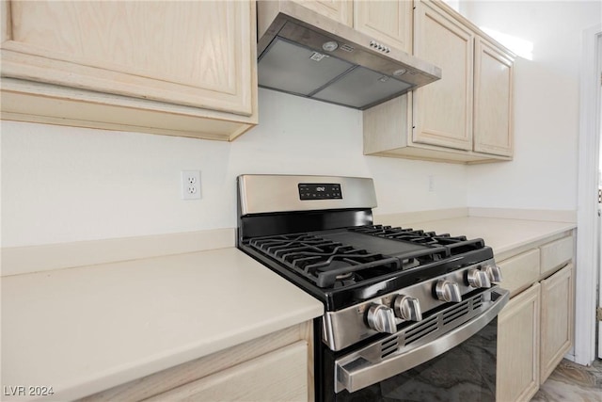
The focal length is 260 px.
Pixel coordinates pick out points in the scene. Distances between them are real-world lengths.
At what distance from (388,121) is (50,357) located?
1431 millimetres

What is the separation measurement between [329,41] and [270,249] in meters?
0.70

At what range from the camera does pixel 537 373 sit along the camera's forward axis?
1325 mm

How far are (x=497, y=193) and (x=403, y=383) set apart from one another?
193cm

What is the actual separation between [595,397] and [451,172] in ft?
4.84

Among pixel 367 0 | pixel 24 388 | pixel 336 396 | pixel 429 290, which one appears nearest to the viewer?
pixel 24 388

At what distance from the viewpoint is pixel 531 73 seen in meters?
1.82

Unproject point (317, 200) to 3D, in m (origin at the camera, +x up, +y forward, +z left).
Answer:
(0.00, 1.21, -0.08)

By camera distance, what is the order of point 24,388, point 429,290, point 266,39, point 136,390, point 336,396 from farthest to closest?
point 266,39
point 429,290
point 336,396
point 136,390
point 24,388

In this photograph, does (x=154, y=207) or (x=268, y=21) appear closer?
(x=268, y=21)

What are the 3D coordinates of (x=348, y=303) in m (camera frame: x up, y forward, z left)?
(-0.22, 0.56, -0.10)

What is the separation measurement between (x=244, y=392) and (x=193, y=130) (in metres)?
0.82

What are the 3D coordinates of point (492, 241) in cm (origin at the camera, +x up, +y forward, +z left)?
(-18, 116, -84)

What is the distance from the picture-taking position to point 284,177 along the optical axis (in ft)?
3.77

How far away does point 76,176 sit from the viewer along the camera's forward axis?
84 cm

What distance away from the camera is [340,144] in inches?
56.5

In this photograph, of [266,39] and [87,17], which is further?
[266,39]

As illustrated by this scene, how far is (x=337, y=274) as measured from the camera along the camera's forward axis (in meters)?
0.59

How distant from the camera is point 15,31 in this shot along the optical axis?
1.77 feet

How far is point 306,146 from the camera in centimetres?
132

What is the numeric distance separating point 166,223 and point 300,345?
70 centimetres

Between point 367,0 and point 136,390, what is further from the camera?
point 367,0

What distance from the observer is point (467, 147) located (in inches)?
61.2
